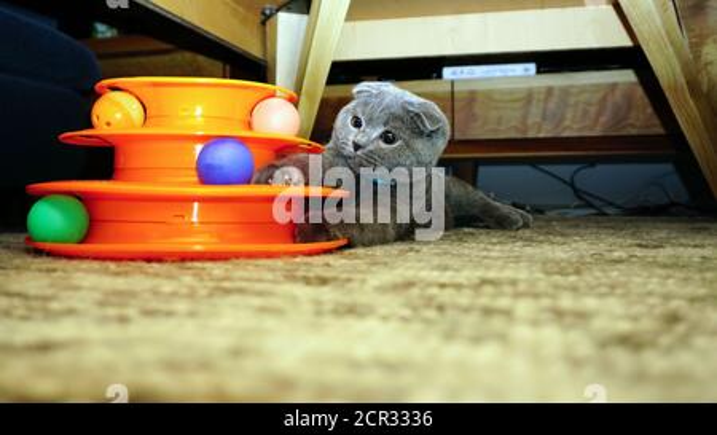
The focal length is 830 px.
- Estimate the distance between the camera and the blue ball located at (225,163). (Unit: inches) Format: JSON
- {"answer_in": 24.7}
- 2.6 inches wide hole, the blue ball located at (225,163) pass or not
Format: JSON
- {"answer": true}
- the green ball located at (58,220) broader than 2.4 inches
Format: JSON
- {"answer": false}
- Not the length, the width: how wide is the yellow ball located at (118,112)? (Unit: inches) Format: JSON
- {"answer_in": 1.6}
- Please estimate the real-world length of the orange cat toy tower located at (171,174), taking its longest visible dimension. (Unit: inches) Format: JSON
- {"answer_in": 9.5}
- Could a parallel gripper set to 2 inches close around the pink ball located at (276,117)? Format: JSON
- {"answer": true}
